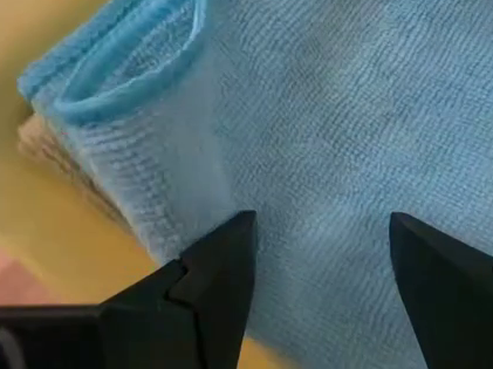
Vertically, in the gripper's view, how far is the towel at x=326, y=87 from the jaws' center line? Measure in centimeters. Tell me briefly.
Moving 4 cm up aligns it.
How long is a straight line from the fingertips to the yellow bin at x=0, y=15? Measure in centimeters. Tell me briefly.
Roughly 10 cm.
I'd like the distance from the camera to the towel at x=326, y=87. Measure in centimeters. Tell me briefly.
12 cm.
